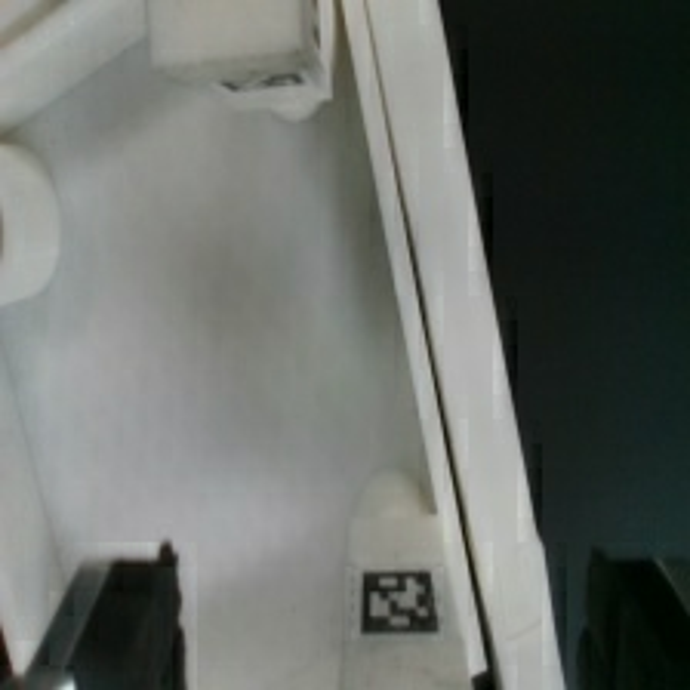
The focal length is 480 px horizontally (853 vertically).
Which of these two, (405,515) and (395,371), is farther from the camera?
(395,371)

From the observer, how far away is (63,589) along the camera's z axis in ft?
0.66

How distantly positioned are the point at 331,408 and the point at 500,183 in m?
0.08

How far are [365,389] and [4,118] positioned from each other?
0.459ft

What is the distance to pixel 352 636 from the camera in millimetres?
125

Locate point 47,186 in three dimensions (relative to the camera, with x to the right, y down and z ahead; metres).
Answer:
(-0.113, -0.032, 0.183)

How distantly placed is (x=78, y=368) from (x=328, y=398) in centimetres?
9.8

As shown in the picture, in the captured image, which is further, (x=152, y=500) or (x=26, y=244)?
(x=152, y=500)

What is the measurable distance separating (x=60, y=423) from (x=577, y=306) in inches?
7.95

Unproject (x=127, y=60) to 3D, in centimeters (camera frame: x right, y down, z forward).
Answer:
(-8.1, -5.8, 17.9)

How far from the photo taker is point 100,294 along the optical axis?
0.619ft

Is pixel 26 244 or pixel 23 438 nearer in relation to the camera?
pixel 26 244

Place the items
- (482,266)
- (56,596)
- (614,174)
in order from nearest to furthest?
1. (482,266)
2. (614,174)
3. (56,596)

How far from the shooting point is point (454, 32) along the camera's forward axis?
0.17 metres

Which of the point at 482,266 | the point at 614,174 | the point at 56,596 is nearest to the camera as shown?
the point at 482,266

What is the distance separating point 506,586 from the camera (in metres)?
0.16

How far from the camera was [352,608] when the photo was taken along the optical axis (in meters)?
0.13

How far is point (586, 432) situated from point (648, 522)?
32mm

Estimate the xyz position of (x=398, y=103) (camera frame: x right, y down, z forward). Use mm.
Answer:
(15, -41, 150)

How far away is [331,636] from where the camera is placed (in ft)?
0.64

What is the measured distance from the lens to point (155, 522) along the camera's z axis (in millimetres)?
196

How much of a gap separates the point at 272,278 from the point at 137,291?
0.05m

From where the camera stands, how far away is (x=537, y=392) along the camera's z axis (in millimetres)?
185
